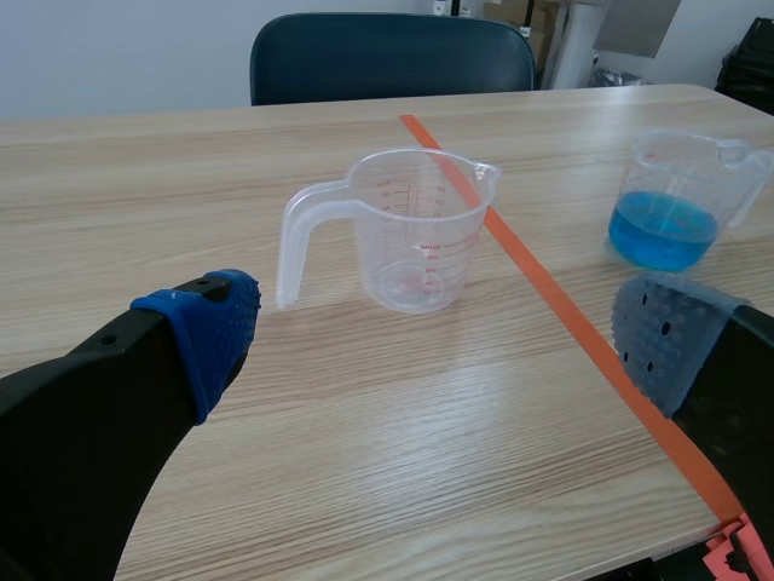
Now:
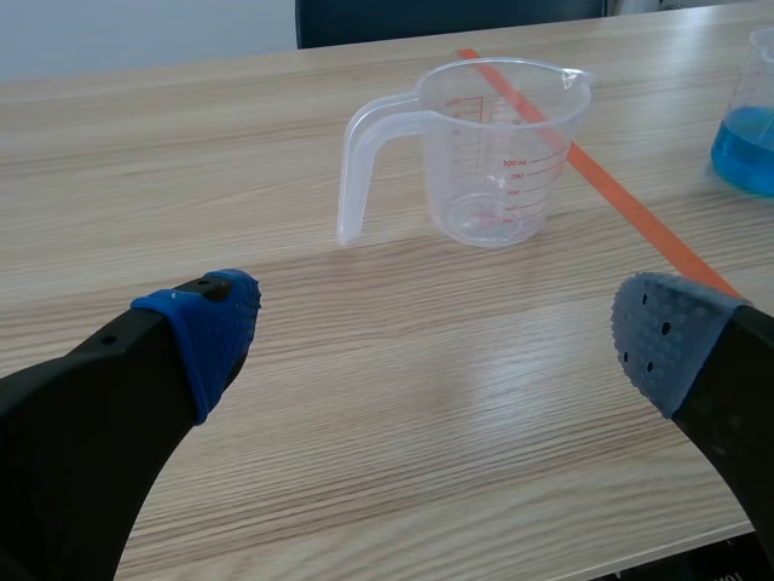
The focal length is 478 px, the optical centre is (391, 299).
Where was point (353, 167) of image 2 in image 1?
[290, 244]
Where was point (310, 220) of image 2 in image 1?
hidden
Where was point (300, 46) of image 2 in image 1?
[254, 103]
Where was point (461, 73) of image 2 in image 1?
[390, 160]
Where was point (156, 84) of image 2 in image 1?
[110, 135]
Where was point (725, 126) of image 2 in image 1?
[616, 208]
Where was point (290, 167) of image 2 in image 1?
[237, 228]
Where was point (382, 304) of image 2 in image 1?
[314, 366]
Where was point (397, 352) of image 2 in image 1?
[324, 412]
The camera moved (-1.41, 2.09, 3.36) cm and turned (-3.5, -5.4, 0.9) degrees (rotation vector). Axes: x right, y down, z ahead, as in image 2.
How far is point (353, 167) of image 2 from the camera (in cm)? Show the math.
In image 1: (290, 244)
Lens distortion: small
With the camera's turn undone = (290, 244) rotated by (3.5, 5.4, -0.9) degrees = (335, 216)
Disparity in y = 216 - 167 = 49 px
Pixels from centre = 216 - 299 = -83 px
Depth = (focal length * move down - pixels from centre * move ahead) / disparity = (478 * 2.09 - (-83) * 3.36) / 49 = (999.02 - (-278.88)) / 49 = 1277.9 / 49 = 26.1 cm
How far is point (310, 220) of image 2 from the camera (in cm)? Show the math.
In image 1: hidden, so can't triangulate
Depth ~ 32.3 cm
